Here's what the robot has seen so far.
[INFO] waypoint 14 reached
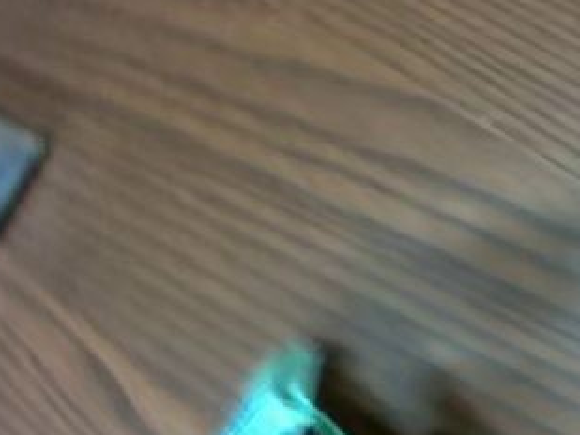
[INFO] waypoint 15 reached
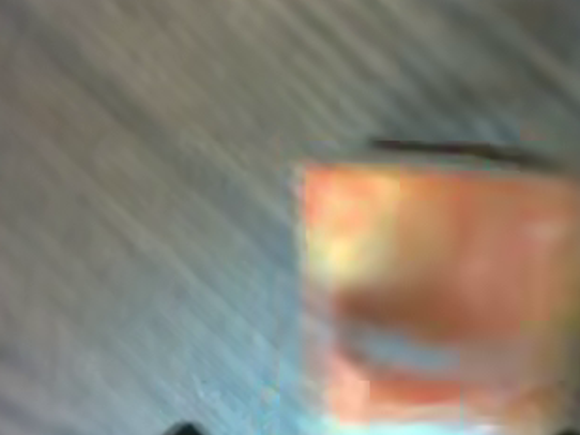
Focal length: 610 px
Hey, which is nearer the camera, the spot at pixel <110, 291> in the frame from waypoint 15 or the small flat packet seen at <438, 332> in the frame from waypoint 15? Between the spot at pixel <110, 291> in the frame from waypoint 15 and the small flat packet seen at <438, 332> in the frame from waypoint 15, the one closer to the camera is the small flat packet seen at <438, 332> in the frame from waypoint 15.
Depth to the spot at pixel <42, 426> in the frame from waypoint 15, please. The spot at pixel <42, 426> in the frame from waypoint 15 appears at a camera distance of 20.2 cm.
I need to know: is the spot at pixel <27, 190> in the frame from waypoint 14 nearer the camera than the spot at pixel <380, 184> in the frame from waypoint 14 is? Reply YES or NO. NO.
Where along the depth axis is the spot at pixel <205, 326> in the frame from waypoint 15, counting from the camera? From the lens, the spot at pixel <205, 326> in the frame from waypoint 15 is about 17.1 cm away.
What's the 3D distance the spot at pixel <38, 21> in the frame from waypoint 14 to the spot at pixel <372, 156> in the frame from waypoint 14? A straight line from the spot at pixel <38, 21> in the frame from waypoint 14 to the spot at pixel <372, 156> in the frame from waypoint 14 would be 13.7 cm long.
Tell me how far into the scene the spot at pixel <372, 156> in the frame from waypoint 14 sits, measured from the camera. Measured from the camera, the spot at pixel <372, 156> in the frame from waypoint 14 is 18.4 cm away.
